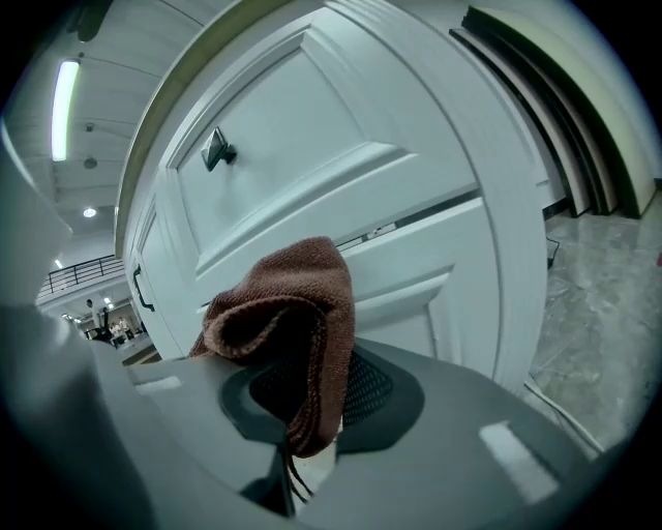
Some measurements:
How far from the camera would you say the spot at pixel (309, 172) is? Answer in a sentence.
The spot at pixel (309, 172) is at a depth of 94 mm.

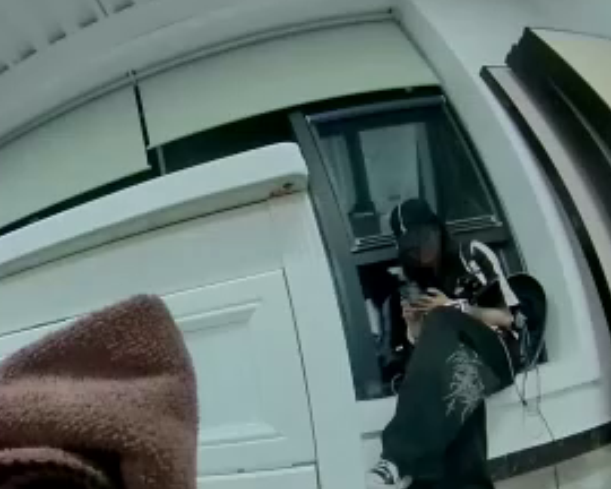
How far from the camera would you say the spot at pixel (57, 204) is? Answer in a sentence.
The spot at pixel (57, 204) is at a depth of 1833 mm.

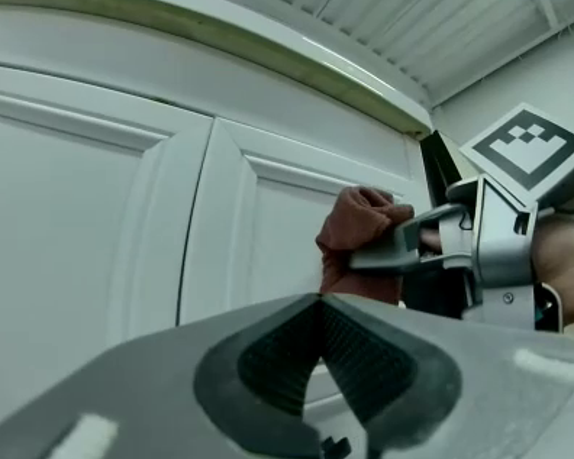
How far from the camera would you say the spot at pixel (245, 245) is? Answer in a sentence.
The spot at pixel (245, 245) is at a depth of 193 mm.

